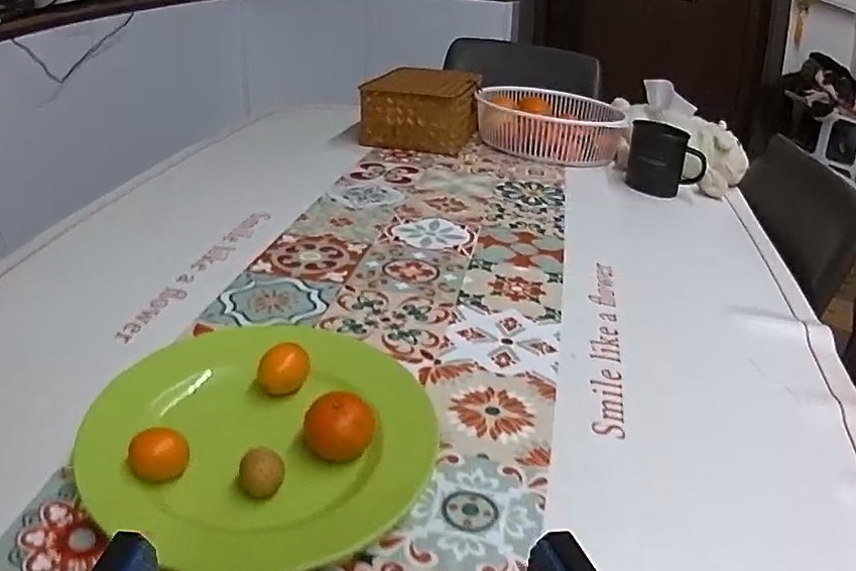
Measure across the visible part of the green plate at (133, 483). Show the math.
Real size ~ 21.6 cm
Opposite edges: (68, 467), (439, 440)
Size in the image = sqrt((439 - 68)**2 + (467 - 440)**2) = 372 px
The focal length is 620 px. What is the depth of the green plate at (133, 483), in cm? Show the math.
Depth = focal length * real size / size in the image = 620 * 21.6 / 372 = 36.0 cm
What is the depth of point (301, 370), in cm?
40.6
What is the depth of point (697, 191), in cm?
81.5
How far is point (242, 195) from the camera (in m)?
0.747
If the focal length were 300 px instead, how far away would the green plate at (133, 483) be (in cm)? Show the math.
Depth = focal length * real size / size in the image = 300 * 21.6 / 372 = 17.4 cm
